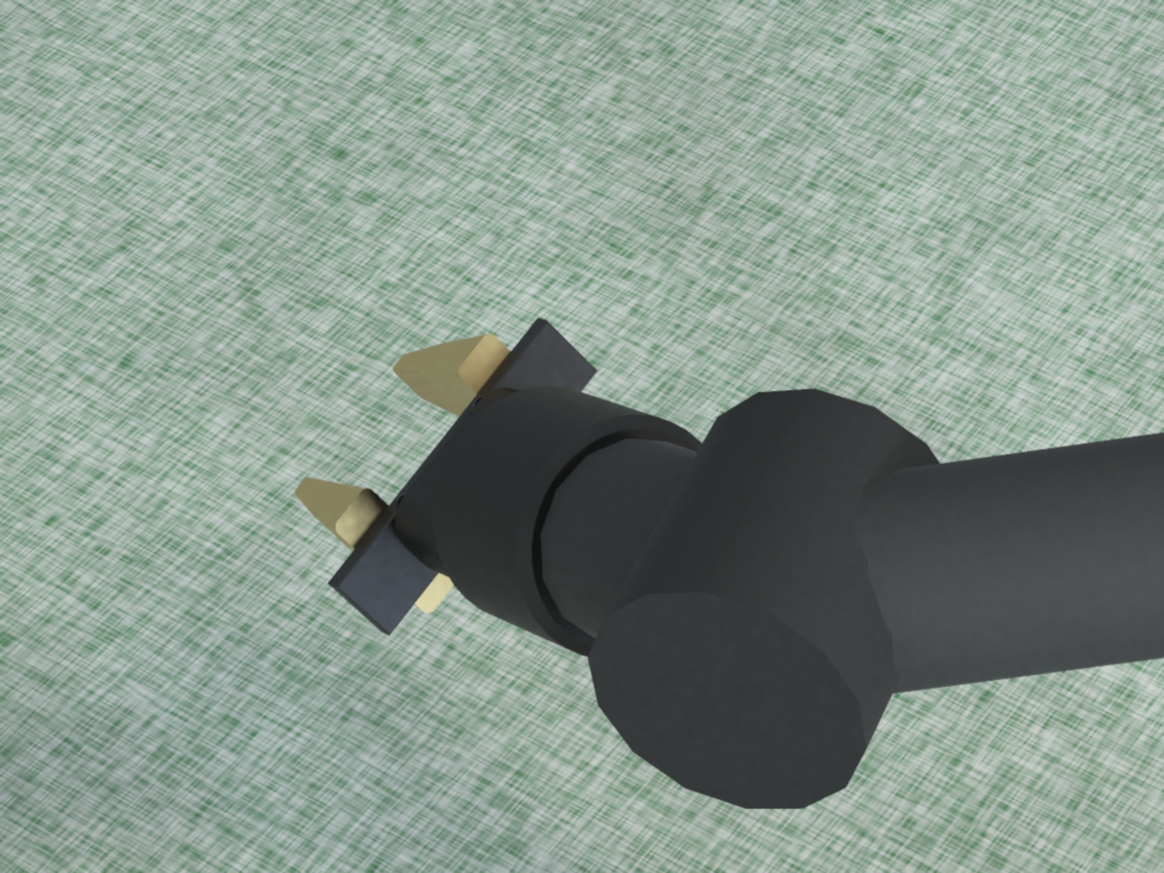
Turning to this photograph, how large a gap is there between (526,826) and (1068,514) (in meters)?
0.616

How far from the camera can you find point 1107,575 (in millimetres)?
874

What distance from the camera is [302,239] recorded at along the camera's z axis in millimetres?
1709

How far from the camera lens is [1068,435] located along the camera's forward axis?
1.635 meters

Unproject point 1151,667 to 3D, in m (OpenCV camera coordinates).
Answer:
(0.228, 0.092, 1.538)

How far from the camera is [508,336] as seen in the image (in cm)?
166.7

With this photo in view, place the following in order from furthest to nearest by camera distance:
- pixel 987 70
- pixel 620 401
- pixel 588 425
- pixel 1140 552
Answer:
pixel 987 70 > pixel 620 401 > pixel 588 425 > pixel 1140 552

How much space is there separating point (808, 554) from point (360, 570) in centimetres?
19.3

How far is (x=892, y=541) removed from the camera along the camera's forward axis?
0.882 m

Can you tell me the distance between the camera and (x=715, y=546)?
876 millimetres

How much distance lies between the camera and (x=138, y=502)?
1.584 meters

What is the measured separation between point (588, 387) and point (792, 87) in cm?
23.1

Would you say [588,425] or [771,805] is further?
[588,425]

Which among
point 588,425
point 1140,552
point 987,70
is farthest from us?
point 987,70

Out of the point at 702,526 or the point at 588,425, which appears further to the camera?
the point at 588,425

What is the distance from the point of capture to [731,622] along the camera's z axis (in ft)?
2.842

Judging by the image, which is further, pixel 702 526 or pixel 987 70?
pixel 987 70

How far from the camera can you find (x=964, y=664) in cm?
88.8

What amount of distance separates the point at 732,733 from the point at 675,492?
0.200 ft

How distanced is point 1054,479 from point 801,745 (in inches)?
3.32

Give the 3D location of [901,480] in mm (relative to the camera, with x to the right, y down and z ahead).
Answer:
(74, 10, 895)

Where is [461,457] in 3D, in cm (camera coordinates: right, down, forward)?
(-3.1, 0.5, 98.8)

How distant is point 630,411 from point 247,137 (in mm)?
815
